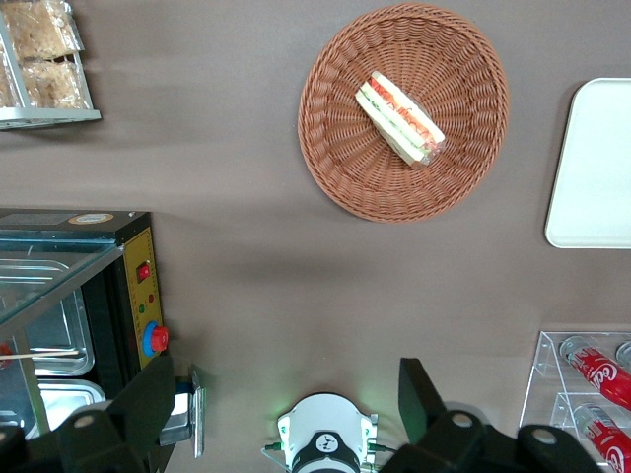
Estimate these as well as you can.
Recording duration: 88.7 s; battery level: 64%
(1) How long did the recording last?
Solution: The recording lasted 88.7 s.
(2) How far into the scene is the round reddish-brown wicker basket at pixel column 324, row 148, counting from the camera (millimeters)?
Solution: Roughly 578 mm.
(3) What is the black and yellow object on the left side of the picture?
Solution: It looks like a toaster oven with its glass door open.
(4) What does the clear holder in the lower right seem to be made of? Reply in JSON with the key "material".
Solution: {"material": "clear plastic"}
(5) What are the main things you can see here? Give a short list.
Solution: Sandwich, basket, white tray, toaster oven, red drinks, bagged food
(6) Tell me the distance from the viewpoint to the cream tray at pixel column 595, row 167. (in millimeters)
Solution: Roughly 604 mm.
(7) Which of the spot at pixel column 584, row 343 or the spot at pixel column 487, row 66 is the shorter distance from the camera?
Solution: The spot at pixel column 487, row 66.
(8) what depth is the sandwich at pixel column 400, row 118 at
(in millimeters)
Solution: Roughly 499 mm.
